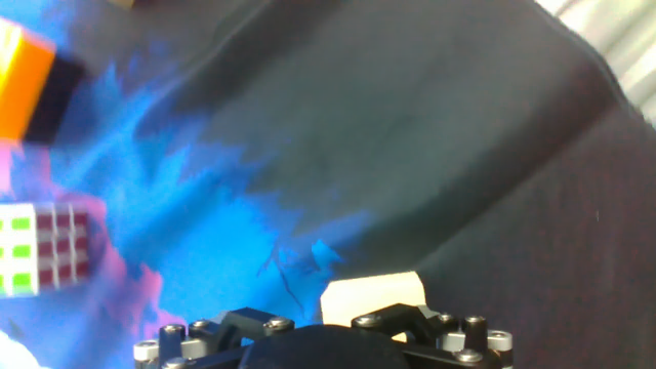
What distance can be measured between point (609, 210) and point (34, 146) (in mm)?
422

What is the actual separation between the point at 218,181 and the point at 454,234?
0.174 metres

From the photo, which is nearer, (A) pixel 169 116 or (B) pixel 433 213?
(B) pixel 433 213

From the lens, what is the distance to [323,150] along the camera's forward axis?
33.6 cm

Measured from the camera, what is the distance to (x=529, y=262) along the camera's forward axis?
31.7 cm

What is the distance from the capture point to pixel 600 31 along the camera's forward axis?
12.67 inches

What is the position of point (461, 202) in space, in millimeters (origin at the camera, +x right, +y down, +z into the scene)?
(91, 16, 323)

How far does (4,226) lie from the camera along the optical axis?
29.8cm

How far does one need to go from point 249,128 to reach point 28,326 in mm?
225

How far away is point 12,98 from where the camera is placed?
31.1cm

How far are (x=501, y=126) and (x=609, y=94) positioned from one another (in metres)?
0.074

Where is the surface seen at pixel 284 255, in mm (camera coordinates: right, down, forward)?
(-34, 55, 334)

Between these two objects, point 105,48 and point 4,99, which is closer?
point 4,99

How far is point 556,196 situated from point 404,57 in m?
0.142

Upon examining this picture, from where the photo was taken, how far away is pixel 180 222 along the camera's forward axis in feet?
1.127

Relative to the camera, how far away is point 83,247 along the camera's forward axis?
1.134ft

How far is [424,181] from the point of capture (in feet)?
1.072

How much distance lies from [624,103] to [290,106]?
0.230 m

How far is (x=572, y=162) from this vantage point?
317 millimetres

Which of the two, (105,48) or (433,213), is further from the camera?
(105,48)

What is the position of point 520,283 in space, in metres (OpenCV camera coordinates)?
(0.129, 0.071, 0.317)
